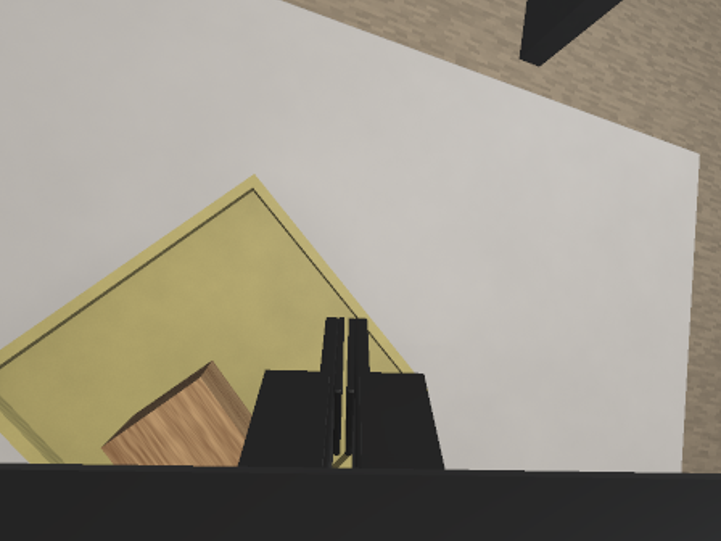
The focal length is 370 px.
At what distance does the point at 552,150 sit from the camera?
288mm

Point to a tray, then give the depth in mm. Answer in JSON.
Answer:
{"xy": [169, 329], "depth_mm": 209}

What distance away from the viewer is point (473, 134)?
27.0 centimetres

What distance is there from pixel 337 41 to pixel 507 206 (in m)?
0.167

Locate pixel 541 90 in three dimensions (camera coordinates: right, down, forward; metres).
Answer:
(0.682, -0.679, 1.383)

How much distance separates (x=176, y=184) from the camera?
216 millimetres

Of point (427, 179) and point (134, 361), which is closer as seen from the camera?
point (134, 361)

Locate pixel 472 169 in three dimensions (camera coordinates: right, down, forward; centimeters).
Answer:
(8.1, -7.4, 26.8)

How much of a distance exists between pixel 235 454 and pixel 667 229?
0.366 m

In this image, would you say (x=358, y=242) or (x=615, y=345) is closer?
(x=358, y=242)

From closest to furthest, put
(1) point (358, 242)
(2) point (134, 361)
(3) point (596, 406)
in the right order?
(2) point (134, 361)
(1) point (358, 242)
(3) point (596, 406)

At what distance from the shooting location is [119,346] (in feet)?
0.664

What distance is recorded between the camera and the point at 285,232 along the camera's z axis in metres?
0.228

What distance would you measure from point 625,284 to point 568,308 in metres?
0.059

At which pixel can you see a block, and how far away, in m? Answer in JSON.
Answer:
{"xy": [185, 425], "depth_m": 0.169}

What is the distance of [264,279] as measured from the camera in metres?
0.224

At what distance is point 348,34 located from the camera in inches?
9.80

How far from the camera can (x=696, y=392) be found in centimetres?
149.7

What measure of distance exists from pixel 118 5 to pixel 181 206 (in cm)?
12.4
